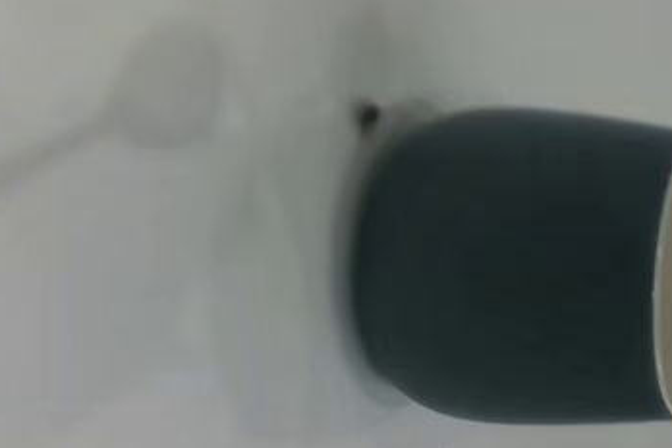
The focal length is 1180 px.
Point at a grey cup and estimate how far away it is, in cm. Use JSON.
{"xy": [514, 261], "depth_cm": 31.4}
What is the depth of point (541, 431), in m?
0.50
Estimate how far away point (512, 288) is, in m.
0.32
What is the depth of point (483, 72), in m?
0.43
